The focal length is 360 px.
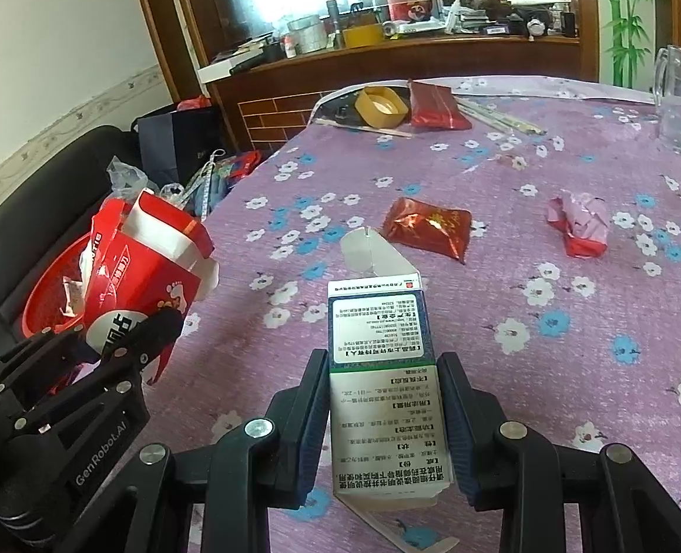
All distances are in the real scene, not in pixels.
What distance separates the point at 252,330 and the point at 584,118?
54.0cm

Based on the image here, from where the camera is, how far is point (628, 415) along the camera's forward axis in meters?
0.141

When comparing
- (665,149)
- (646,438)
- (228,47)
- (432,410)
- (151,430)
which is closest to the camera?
(432,410)

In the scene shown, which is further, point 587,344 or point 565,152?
point 565,152

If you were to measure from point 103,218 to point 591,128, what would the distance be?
21.79 inches

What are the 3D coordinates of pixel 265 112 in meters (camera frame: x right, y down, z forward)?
(-0.261, -0.544, 1.105)

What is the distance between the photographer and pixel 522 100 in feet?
1.662

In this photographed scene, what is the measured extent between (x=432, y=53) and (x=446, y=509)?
2.893ft

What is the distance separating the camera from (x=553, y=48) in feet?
1.935

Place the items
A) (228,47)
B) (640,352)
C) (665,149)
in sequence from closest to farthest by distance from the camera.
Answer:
(640,352), (665,149), (228,47)

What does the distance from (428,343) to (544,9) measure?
94.1 centimetres

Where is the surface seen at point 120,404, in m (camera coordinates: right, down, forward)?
(-0.085, 0.048, 0.113)

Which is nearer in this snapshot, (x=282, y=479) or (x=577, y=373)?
(x=282, y=479)

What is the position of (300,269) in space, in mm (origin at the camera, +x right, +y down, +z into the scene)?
(-34, -6, 307)

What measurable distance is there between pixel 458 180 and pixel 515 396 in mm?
244

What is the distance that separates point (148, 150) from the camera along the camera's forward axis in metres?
1.083

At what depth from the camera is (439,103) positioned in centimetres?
48.0

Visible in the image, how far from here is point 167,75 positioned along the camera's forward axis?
1.209 m

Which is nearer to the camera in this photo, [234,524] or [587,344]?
[234,524]

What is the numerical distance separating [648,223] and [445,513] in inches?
11.76

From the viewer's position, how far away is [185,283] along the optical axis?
192 millimetres

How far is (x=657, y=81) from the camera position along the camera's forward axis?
31.8cm

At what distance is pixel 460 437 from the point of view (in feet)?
0.261
